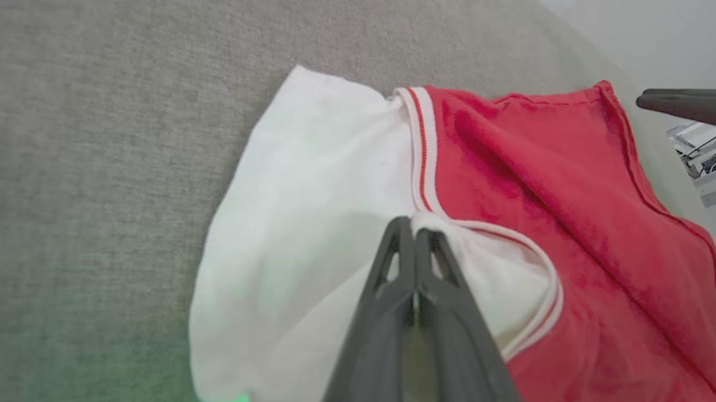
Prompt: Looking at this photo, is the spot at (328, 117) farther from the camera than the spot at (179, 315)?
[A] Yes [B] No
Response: [A] Yes

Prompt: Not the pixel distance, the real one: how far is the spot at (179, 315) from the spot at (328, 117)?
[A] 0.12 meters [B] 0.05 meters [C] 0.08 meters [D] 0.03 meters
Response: [C] 0.08 meters

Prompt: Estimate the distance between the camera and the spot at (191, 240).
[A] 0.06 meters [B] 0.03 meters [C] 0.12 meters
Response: [C] 0.12 meters

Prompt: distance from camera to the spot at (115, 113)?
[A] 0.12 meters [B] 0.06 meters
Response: [A] 0.12 meters

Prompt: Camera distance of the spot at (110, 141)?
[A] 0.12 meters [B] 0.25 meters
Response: [A] 0.12 meters

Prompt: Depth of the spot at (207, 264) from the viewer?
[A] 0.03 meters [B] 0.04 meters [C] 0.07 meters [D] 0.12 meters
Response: [D] 0.12 meters

